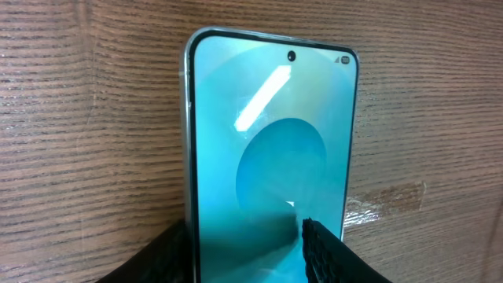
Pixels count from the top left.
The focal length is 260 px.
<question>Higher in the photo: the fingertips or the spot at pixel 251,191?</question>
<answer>the spot at pixel 251,191</answer>
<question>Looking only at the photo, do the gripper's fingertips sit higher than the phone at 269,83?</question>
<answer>no</answer>
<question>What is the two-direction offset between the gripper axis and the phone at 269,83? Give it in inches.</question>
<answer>0.3 inches to the right, 2.1 inches up</answer>
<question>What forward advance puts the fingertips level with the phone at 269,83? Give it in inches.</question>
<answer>0.5 inches</answer>
